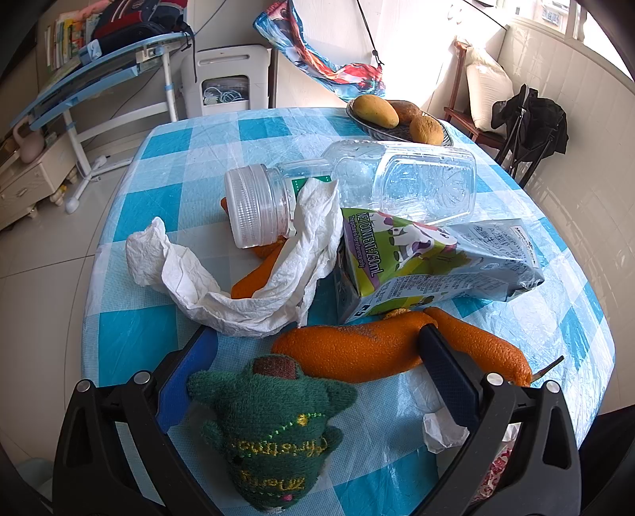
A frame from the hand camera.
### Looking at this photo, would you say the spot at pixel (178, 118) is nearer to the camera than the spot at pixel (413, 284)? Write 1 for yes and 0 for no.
0

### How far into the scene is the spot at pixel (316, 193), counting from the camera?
Looks like 10.1cm.

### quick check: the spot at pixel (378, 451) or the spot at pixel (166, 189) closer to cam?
the spot at pixel (378, 451)

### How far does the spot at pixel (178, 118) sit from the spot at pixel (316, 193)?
Roughly 112.2cm in a straight line.

